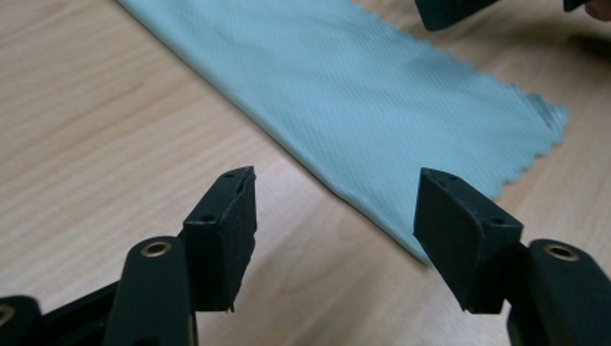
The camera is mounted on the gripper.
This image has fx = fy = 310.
[request] Could you estimate how far pixel (484, 100) is from the camera? Tell me briefly.
[reply] Estimated at 0.176 metres.
[request] What's the range from the camera to the cloth located at (375, 94)? Tell me briefly.
[reply] 0.172 metres or so.
[request] In this image, is pixel (294, 154) over 0.3 metres away from the camera? (Y/N)
[reply] N
[request] Tell me how far into the scene pixel (301, 261) sits, measured from the camera. Tell me briefly.
[reply] 0.120 metres from the camera.
[request] Calculate the distance from pixel (324, 25) to the cloth located at (375, 94). Tell me briefly.
[reply] About 0.065 metres.
[request] depth of pixel (94, 90)
Tell me briefly.
[reply] Pixel (94, 90) sits about 0.159 metres away.
